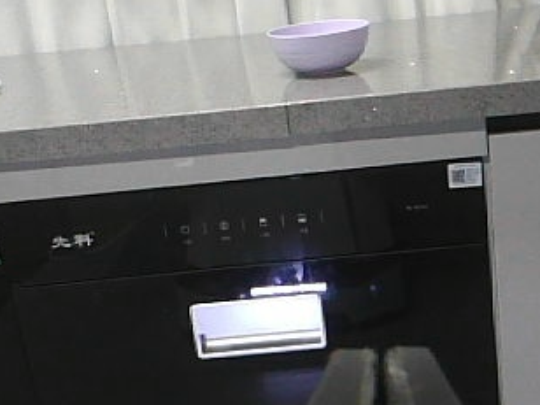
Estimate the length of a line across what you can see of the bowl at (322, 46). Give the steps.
Actual size ≈ 11.3 cm
Endpoints: (276, 52), (365, 41)
Size in the image = √((365 - 276)² + (52 - 41)²) = 90 px
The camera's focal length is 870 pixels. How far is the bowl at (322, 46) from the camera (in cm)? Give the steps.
Depth = focal length × actual size / size in the image = 870 × 11.3 / 90 = 109.2 cm
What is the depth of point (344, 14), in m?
1.601
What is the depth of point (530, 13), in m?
1.491
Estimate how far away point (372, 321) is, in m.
1.105
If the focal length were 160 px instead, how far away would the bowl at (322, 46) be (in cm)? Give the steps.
Depth = focal length × actual size / size in the image = 160 × 11.3 / 90 = 20.1 cm
